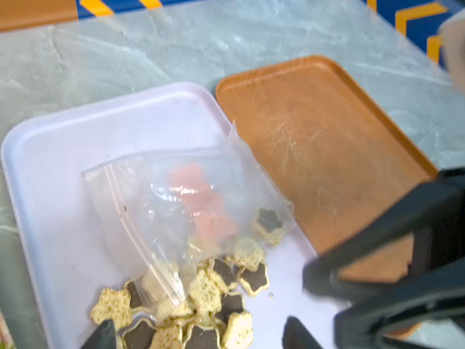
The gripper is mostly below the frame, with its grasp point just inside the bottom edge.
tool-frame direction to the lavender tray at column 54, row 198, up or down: Down.
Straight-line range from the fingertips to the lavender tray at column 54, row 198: 20.0 centimeters.
